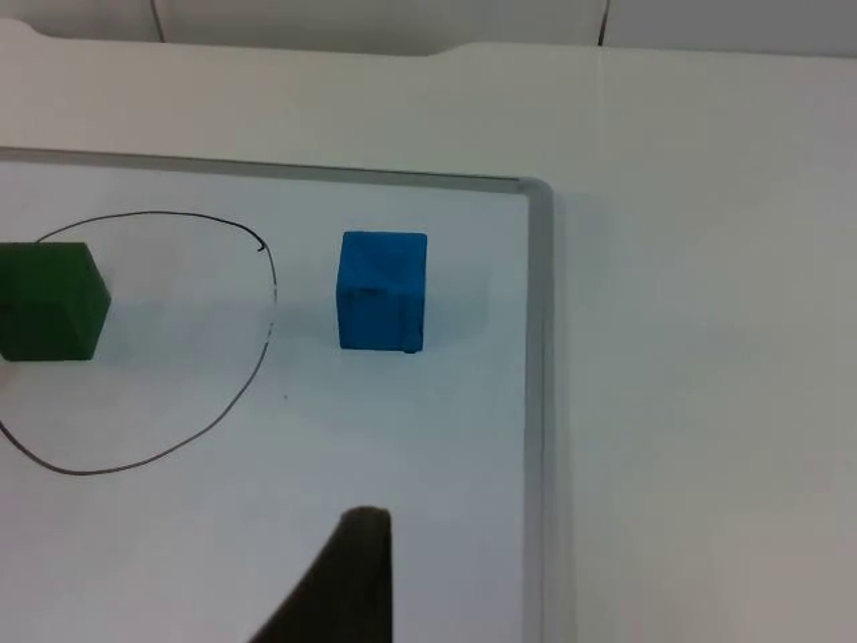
What's the real length of the blue cube seen at [384, 291], longest dimension? Give it in inches. Roughly is fine. Say it as you would aloud.
three inches
How about the blue cube seen at [384, 291], does it exceed 1 inch across? Yes or no?
yes
What's the z-distance of the green cube seen at [51, 302] from the camera? Give it in inches. Roughly is fine. Say it as you would aloud.
seventeen inches
